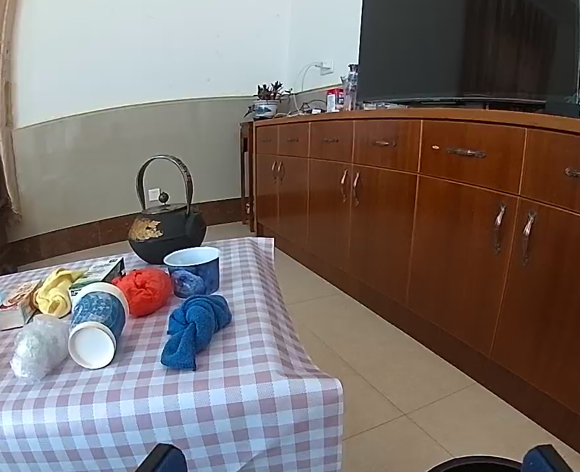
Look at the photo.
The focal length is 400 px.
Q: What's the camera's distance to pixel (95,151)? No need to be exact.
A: Approx. 2.6 m.
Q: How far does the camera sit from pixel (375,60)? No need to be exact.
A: Approx. 1.8 m.
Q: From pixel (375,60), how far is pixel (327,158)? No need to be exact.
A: Approx. 0.6 m.
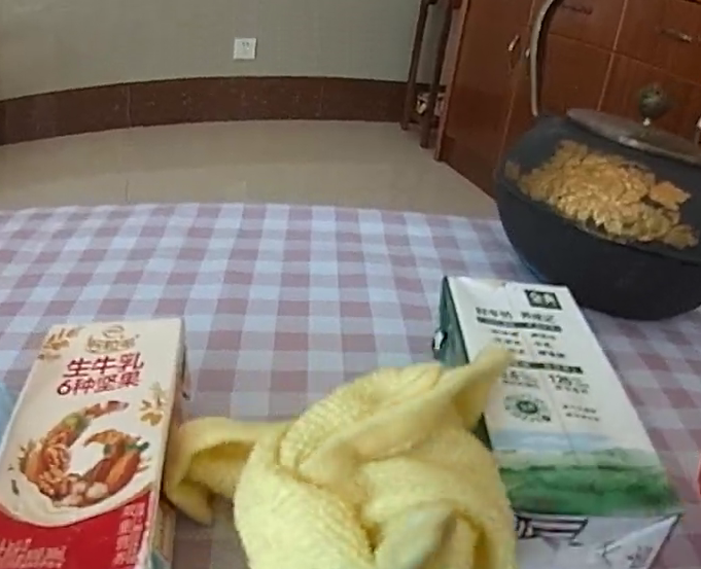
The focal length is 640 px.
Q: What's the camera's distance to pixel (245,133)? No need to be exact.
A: Approx. 2.3 m.
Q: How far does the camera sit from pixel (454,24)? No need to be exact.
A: Approx. 2.0 m.
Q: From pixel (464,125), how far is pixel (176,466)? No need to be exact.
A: Approx. 2.0 m.
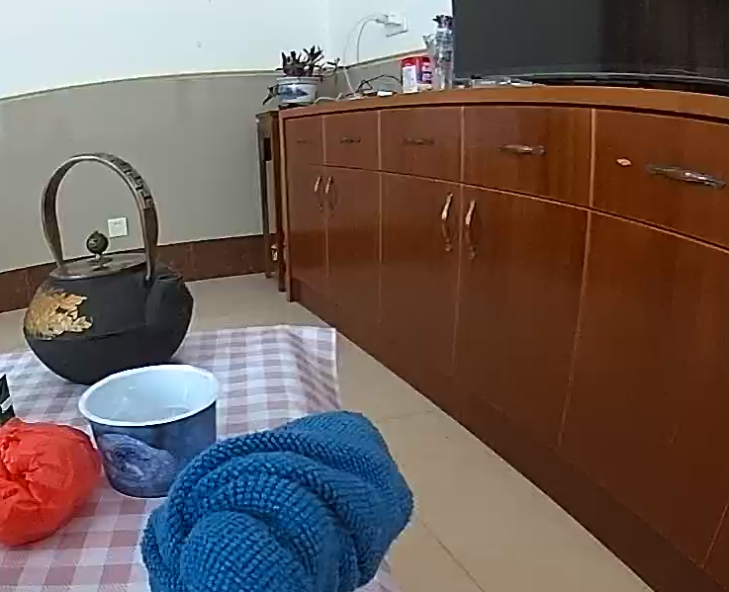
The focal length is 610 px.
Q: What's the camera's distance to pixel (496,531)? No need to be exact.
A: Approx. 1.0 m.
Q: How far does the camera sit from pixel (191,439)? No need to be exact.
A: Approx. 0.3 m.
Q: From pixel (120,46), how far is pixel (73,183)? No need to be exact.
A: Approx. 0.7 m.
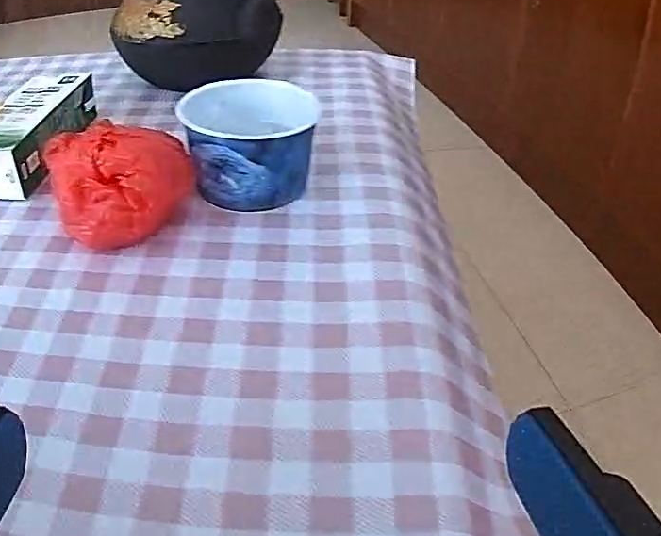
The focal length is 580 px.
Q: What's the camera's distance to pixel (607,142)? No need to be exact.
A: Approx. 1.0 m.
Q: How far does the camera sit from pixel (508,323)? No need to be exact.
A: Approx. 0.9 m.
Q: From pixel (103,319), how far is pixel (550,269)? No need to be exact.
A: Approx. 1.0 m.
